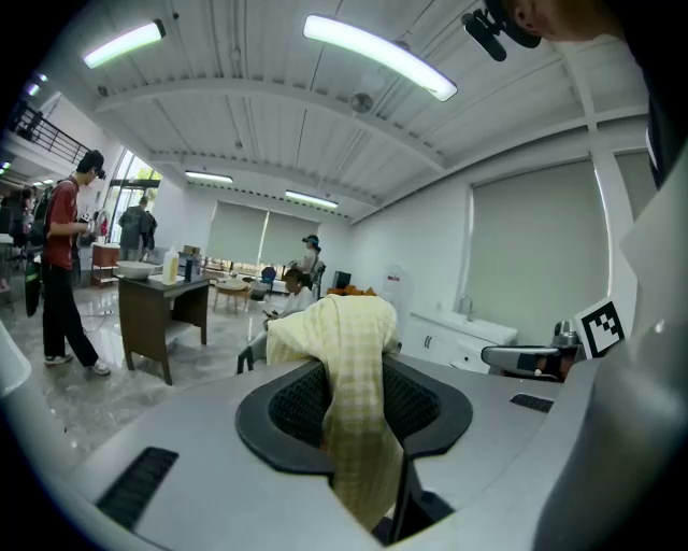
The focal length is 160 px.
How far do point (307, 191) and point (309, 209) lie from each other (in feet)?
1.775

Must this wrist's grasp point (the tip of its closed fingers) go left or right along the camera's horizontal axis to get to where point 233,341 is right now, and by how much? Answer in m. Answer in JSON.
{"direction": "left", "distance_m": 1.349}

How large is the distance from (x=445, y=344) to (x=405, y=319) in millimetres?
1138

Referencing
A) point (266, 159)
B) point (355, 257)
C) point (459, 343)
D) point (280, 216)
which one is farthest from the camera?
point (355, 257)

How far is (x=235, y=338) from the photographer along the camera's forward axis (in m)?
1.705

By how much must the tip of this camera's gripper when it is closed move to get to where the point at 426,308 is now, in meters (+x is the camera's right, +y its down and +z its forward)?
(1.071, 0.394, 1.963)

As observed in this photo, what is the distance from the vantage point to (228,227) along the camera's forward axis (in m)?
3.458

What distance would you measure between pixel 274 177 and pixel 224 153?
112.3 centimetres

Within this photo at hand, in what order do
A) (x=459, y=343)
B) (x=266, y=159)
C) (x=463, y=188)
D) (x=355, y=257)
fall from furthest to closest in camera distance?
(x=355, y=257), (x=266, y=159), (x=463, y=188), (x=459, y=343)

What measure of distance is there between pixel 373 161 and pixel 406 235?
4.425ft

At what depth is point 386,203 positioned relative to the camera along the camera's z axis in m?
3.193

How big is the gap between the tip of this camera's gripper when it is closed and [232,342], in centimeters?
213.0

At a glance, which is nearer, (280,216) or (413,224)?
(413,224)

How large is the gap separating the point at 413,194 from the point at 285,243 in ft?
10.228

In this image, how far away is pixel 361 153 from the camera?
6.983ft

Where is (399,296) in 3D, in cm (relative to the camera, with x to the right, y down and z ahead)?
(85.2, 34.2, 257.7)

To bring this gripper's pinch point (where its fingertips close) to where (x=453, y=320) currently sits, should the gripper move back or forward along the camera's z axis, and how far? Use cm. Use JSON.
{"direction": "forward", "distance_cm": 139.3}

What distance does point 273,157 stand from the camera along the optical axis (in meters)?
2.394

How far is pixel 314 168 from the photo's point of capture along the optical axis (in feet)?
8.794

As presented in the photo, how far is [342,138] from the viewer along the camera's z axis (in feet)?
6.117

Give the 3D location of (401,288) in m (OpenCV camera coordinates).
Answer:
(0.891, 0.219, 2.588)

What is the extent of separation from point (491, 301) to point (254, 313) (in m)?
3.547

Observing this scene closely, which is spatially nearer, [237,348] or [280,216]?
[237,348]

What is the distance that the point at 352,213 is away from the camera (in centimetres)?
431.0

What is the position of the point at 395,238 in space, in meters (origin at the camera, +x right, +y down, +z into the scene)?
(0.922, -0.721, 3.025)

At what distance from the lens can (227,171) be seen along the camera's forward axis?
9.116ft
